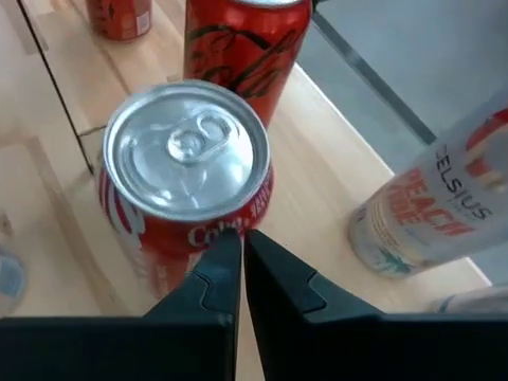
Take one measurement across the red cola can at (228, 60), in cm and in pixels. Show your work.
Physical size ≈ 6.1 cm
Endpoints: (184, 59), (293, 63)
Size in pixels = √((293 − 184)² + (63 − 59)²) = 109 px
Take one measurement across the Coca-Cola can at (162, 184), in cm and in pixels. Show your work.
Physical size ≈ 6.2 cm
Endpoints: (111, 224), (255, 113)
Size in pixels = √((255 − 111)² + (224 − 113)²) = 182 px
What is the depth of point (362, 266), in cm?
23.0
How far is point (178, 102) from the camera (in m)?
0.120
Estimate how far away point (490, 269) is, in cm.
122.3
